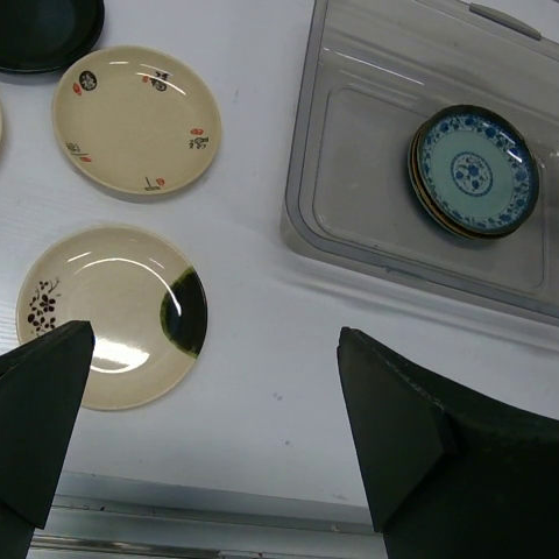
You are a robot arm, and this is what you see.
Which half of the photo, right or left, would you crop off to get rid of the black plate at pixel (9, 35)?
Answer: Left
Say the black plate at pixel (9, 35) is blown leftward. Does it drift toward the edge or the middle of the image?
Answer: The edge
